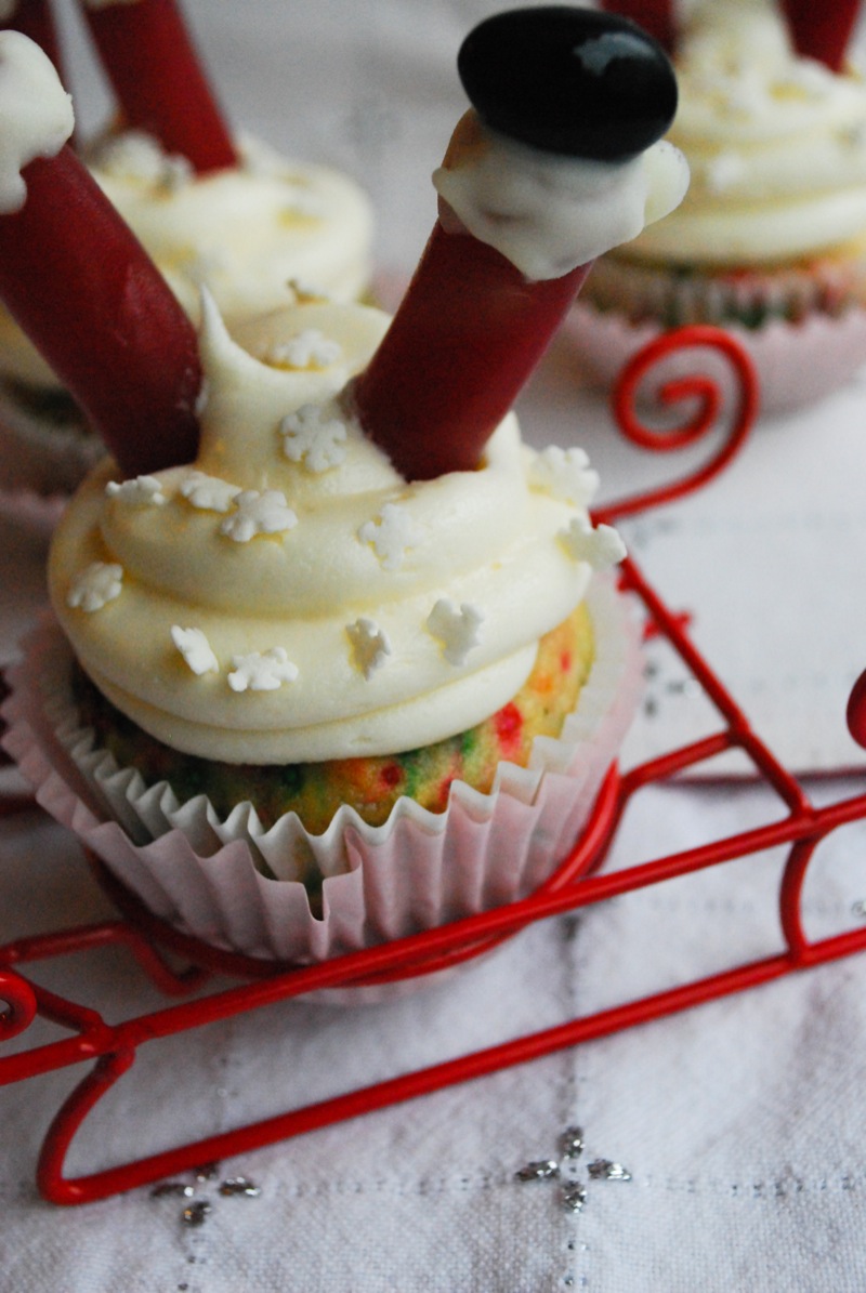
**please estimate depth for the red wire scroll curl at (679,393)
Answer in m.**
0.260 metres

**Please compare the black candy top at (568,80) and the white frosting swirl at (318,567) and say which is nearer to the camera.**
the black candy top

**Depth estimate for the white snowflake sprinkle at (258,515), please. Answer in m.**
0.207 metres

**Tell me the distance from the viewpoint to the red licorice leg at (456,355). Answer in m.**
0.200 metres

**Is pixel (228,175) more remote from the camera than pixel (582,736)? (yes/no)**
yes

